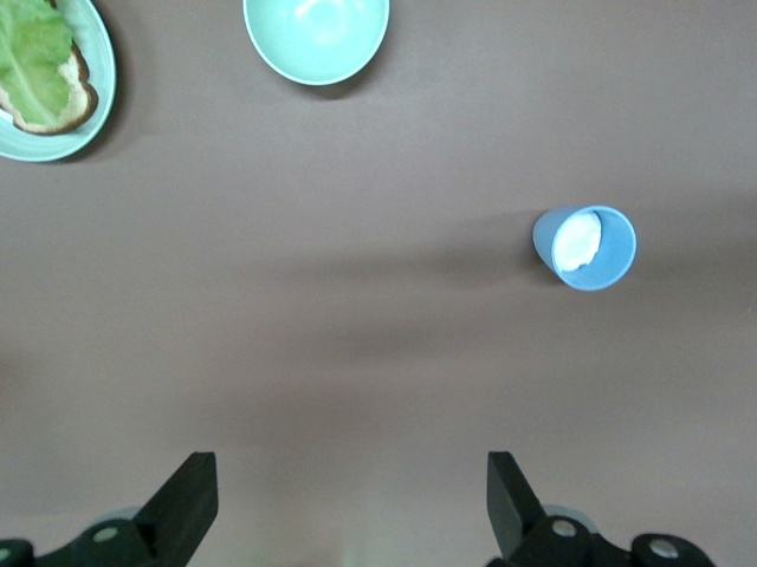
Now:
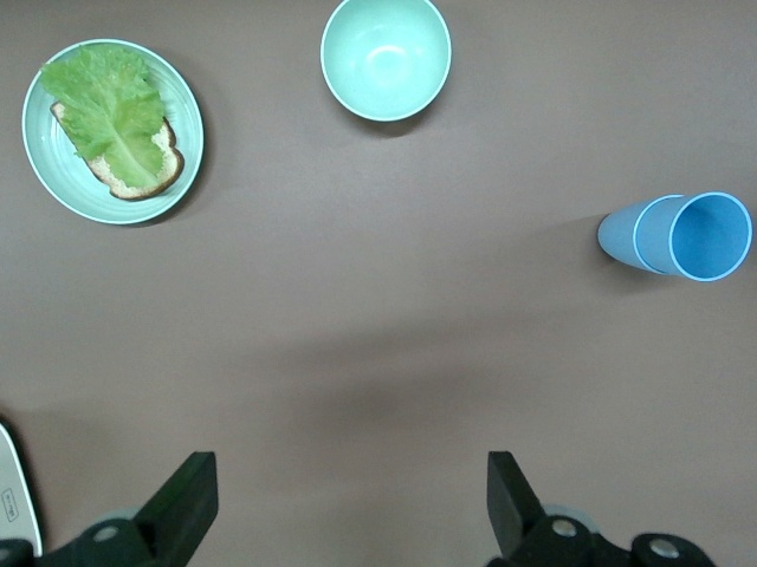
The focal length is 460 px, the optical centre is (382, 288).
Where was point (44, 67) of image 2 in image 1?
out of view
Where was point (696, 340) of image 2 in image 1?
[616, 349]
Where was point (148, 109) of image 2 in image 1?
[53, 34]
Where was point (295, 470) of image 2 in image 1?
[204, 425]
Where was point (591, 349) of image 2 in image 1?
[510, 345]
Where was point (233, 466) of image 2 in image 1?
[144, 414]
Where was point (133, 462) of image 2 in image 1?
[44, 400]
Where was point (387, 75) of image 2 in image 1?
[324, 27]
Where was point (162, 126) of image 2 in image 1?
[71, 56]
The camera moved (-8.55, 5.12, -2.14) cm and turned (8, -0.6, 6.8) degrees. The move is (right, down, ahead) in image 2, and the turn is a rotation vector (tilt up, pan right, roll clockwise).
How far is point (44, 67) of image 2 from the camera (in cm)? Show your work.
Same point in image 1: out of view, so can't triangulate
Depth ≈ 48.4 cm
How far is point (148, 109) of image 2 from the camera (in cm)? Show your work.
Same point in image 1: (53, 34)
Lens distortion: small
Without the rotation = (53, 34) rotated by (-8, 0.6, -6.8) degrees = (57, 150)
Disparity in x = 57 - 148 = -91 px
Pixels from centre = 57 - 382 = -325 px
Depth = (focal length · move right - pixels from centre · move ahead) / disparity = (460 · (-8.55) - (-325) · (-2.14)) / (-91) = (-3933 - 695.5) / (-91) = -4628.5 / (-91) = 50.9 cm
